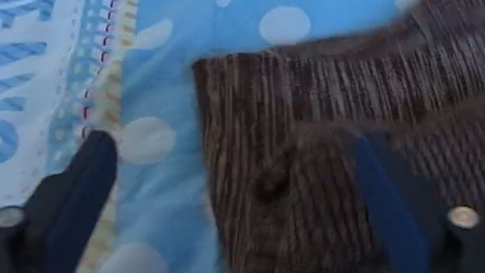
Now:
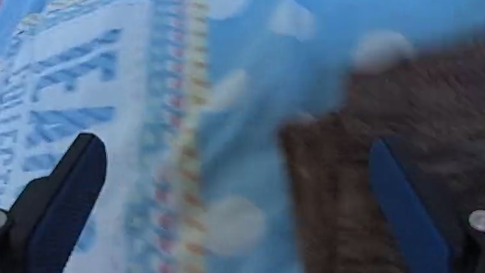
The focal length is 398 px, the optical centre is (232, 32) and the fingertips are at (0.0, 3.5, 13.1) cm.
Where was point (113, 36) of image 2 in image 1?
out of view
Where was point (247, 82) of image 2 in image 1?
[170, 29]
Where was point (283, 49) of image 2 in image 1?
[205, 8]
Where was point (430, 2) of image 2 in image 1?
out of view
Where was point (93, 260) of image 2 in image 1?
[14, 168]
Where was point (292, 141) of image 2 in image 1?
[204, 72]
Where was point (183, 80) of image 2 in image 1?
[113, 25]
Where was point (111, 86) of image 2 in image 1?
[46, 25]
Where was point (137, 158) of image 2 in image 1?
[65, 84]
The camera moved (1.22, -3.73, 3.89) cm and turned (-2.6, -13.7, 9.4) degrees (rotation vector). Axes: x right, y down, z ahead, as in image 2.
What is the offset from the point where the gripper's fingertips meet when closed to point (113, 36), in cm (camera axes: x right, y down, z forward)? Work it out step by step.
Same point in image 1: out of view, so can't triangulate
Depth ≈ 29.3 cm
Right of the camera ≈ -9.0 cm
Down from the camera ≈ 0.3 cm
Offset = (right, down, depth) − fingertips = (-9.0, 0.3, 29.3) − (0.0, 3.5, 13.1) = (-9.0, -3.2, 16.2) cm
Between the fingers? no
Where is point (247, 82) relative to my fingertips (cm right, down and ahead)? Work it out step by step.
Same point in image 1: (170, 29)
Lens distortion: small
Corrected for the turn = (170, 29) rotated by (2.6, 13.7, -9.4) degrees = (264, 13)
Disparity in y = 13 − 82 = -69 px
Pixels from centre = 13 − 32 = -19 px
Depth = (focal length × move down − pixels from centre × move ahead) ÷ disparity = (398 × (-3.73) − (-19) × 3.89) ÷ (-69) = (-1484.54 − (-73.91)) ÷ (-69) = -1410.63 ÷ (-69) = 20.4 cm
Right of the camera = (x − centre x) × depth ÷ focal length = (247 − 232) × 20.4 ÷ 398 = 0.8 cm
Down from the camera = (y − centre y) × depth ÷ focal length = (82 − 32) × 20.4 ÷ 398 = 2.6 cm
Offset = (right, down, depth) − fingertips = (0.8, 2.6, 20.4) − (0.0, 3.5, 13.1) = (0.8, -0.9, 7.3) cm
Between the fingers? no
